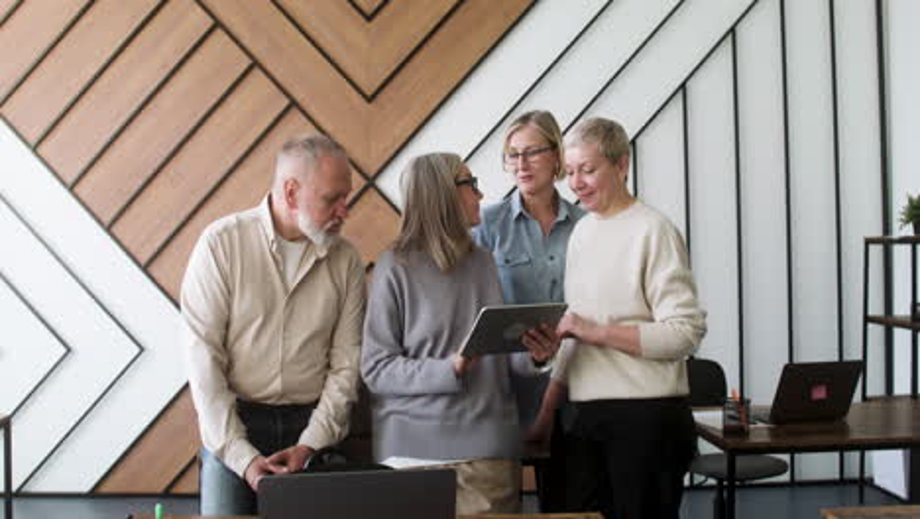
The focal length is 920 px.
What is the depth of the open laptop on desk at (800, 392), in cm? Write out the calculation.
Opposite edges: (752, 406), (853, 399)
Actual span ≈ 34.4 cm
Span in the image = √((853 − 752)² + (406 − 399)²) = 101 px
Depth = focal length × actual span ÷ span in the image = 920 × 34.4 ÷ 101 = 313.3 cm
